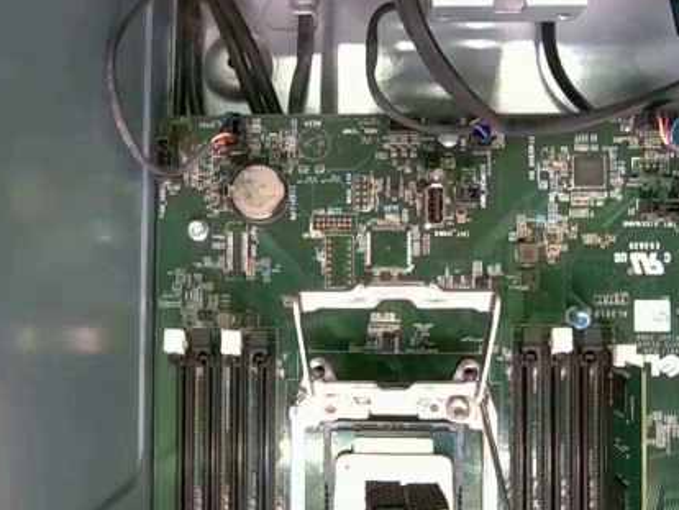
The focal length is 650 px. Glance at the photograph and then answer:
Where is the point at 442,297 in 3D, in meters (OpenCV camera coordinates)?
(0.038, 0.016, 0.240)

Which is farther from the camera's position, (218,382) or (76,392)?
(218,382)

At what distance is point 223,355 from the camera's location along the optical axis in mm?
233

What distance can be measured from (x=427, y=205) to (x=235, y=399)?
10.0 cm

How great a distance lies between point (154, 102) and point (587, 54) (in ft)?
0.56

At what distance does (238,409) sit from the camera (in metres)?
0.24

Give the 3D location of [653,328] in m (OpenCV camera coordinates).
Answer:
(0.115, 0.027, 0.234)

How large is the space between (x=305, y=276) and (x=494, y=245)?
7.1 centimetres

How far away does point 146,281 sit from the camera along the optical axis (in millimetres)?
244

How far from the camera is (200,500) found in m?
0.24

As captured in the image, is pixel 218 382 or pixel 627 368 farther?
pixel 218 382

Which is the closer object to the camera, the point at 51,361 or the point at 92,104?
the point at 51,361

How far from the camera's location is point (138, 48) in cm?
23.1

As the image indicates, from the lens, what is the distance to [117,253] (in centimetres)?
22.1

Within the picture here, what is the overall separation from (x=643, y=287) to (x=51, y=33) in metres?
0.21

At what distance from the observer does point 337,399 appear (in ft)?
0.78

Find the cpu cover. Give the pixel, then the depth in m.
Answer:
[396,343], 0.242 m

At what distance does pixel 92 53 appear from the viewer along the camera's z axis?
19.8cm
